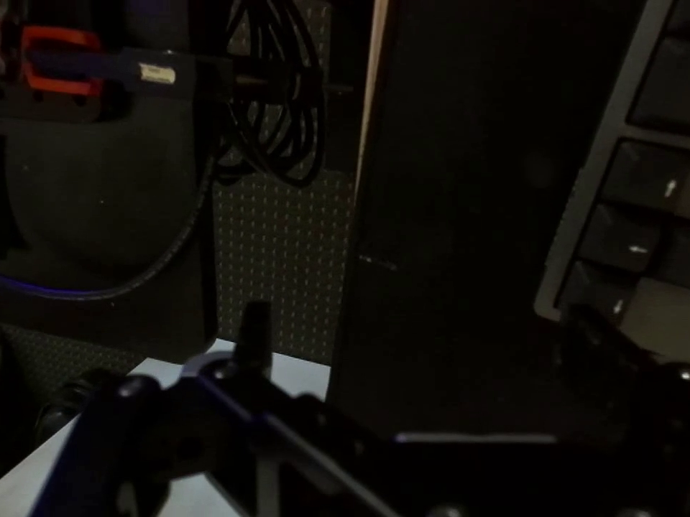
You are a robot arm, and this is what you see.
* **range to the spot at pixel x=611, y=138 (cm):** 16.4
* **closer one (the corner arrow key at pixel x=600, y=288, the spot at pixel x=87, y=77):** corner arrow key at pixel x=600, y=288
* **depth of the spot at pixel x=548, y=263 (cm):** 18.6
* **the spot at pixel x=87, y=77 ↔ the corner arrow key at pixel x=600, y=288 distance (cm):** 22.5
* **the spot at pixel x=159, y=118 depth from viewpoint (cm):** 25.3
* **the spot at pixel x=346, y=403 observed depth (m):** 0.244
